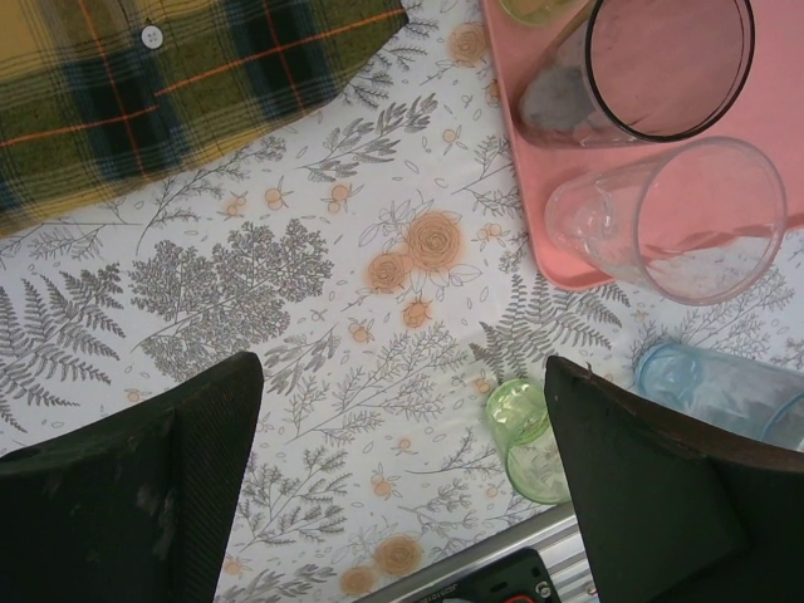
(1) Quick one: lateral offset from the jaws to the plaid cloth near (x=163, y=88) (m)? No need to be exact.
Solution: About 0.15 meters to the left, I think.
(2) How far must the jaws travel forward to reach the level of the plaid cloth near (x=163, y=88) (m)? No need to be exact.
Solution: Something like 0.21 meters.
